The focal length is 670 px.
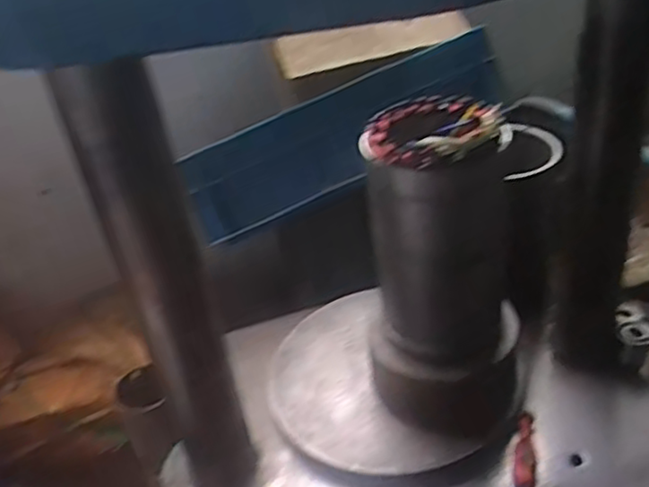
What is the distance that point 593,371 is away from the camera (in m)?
0.683

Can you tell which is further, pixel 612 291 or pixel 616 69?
pixel 612 291

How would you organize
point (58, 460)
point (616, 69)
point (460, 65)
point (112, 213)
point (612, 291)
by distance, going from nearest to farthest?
point (112, 213) < point (616, 69) < point (612, 291) < point (460, 65) < point (58, 460)

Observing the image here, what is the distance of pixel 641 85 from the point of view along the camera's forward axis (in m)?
0.545

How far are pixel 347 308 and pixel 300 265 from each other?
0.962 feet

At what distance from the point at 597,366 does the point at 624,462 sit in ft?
0.335

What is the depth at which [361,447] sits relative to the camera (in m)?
0.639

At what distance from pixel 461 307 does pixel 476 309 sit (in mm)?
17

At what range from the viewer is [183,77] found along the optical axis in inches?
41.99

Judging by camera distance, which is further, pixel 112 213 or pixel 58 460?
pixel 58 460

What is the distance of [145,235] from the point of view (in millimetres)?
504

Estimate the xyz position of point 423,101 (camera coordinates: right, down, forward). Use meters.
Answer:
(0.088, -0.125, 0.589)

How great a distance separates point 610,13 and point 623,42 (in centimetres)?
2.5

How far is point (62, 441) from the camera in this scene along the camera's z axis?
39.89 inches

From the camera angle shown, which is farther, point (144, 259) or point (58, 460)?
point (58, 460)

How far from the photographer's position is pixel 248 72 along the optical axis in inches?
41.66

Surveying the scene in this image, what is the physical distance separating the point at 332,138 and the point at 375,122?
0.306 m

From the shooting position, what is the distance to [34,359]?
109.8cm

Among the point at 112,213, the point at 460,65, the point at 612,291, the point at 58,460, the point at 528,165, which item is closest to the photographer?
the point at 112,213

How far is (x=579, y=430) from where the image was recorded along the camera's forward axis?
2.095ft

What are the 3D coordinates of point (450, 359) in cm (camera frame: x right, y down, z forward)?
(11.8, 10.8, 62.0)

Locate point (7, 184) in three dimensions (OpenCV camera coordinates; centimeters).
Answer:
(-49.6, -9.3, 109.8)

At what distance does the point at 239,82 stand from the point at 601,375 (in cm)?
69.1
